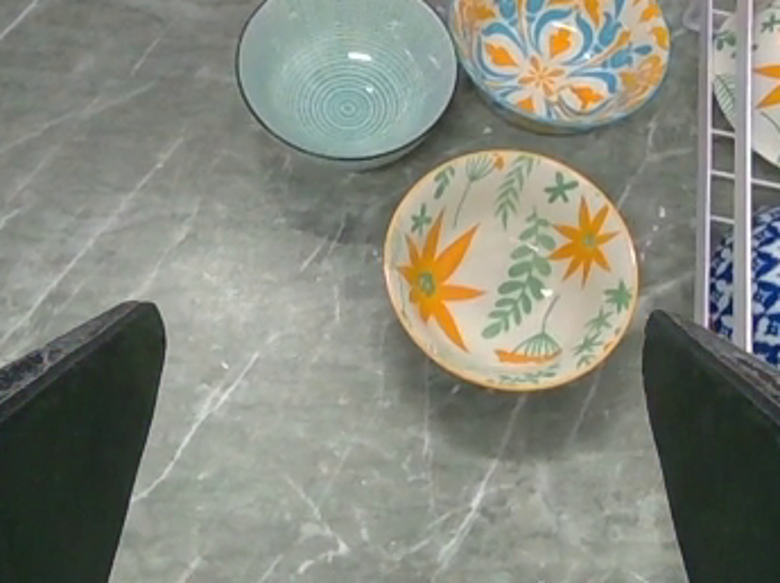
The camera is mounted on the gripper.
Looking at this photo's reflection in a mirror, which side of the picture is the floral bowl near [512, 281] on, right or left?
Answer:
left
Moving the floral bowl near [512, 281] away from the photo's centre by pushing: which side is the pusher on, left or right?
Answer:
left
